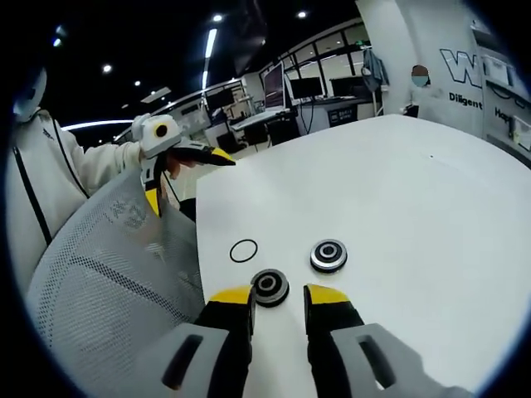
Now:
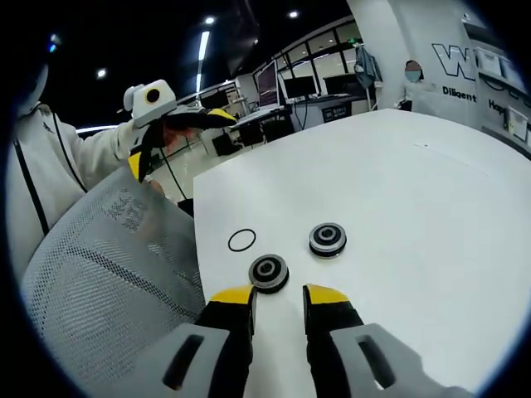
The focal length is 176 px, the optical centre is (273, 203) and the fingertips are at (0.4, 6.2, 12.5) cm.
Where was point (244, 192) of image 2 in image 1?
[247, 199]
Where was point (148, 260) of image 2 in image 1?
[151, 268]
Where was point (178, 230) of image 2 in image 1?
[180, 235]
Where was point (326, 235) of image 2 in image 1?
[327, 252]
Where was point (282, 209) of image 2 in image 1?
[284, 220]
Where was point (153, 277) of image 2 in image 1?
[155, 285]
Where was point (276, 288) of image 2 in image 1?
[276, 302]
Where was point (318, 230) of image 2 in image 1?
[319, 246]
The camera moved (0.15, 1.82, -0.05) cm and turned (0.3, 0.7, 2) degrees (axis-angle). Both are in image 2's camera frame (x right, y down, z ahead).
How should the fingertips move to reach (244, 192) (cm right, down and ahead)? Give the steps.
In image 1: (247, 199)
Lens distortion: small
With the camera's turn undone = (247, 199) rotated by (-0.3, -0.7, -2) degrees = (245, 201)
Shift in y = 201 − 192 = 9 px, too small to triangulate
Depth ≈ 36.7 cm
Right of the camera ≈ -6.2 cm
Down from the camera ≈ -2.2 cm
From the fingertips = (right, down, depth) − fingertips = (-6.2, -2.2, 36.7) − (0.4, 6.2, 12.5) = (-6.6, -8.4, 24.2) cm
Between the fingers? no
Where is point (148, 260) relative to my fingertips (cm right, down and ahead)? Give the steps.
In image 1: (151, 268)
Lens distortion: too large to triangulate
Depth ≈ 18.3 cm
Right of the camera ≈ -16.7 cm
Down from the camera ≈ 7.7 cm
From the fingertips = (right, down, depth) − fingertips = (-16.7, 7.7, 18.3) − (0.4, 6.2, 12.5) = (-17.1, 1.5, 5.8) cm
Between the fingers? no
